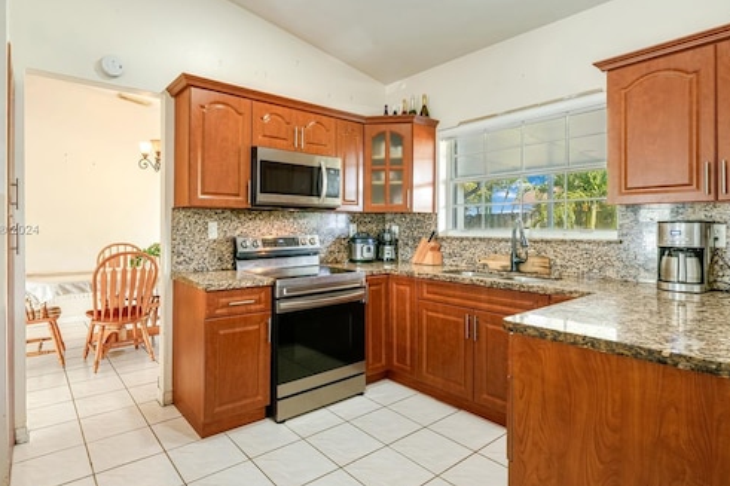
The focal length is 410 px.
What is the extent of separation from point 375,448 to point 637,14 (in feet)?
9.49

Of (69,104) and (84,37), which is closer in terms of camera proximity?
(84,37)

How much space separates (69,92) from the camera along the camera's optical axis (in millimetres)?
4404

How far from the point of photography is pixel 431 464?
219 cm

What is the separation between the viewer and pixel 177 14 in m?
2.70

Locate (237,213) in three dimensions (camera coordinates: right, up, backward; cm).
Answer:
(-96, 22, -300)

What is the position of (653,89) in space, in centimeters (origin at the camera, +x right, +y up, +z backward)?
(139, 75, -216)

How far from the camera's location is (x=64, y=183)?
4.64m

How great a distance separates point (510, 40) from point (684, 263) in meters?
1.89

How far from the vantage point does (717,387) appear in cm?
118

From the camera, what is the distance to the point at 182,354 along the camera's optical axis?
102 inches

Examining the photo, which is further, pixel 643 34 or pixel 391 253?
pixel 391 253

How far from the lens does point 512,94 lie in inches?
123

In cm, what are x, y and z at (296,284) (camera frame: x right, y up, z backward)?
(-44, -26, -256)

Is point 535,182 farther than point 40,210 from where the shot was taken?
No

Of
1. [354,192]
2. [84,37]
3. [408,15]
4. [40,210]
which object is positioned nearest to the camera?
[84,37]

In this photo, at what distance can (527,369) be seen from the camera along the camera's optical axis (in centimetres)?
152

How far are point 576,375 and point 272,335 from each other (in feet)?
5.45

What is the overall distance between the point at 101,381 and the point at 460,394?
2.64 metres

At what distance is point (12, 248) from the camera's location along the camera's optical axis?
1.95m

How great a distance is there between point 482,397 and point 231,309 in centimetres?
161

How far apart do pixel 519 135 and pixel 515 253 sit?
92 centimetres

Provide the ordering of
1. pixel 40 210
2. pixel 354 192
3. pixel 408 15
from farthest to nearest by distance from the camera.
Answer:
pixel 40 210
pixel 354 192
pixel 408 15
